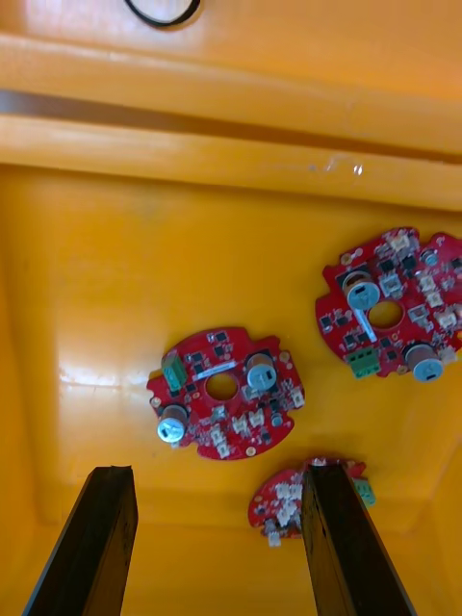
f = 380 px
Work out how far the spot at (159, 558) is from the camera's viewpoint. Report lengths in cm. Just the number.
27.7
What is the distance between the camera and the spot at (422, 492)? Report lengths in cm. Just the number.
28.8
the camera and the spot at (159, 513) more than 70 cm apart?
no
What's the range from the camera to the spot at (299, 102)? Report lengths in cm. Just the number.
11.7
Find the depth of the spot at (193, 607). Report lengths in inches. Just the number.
10.1
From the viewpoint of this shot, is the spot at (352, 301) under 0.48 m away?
yes
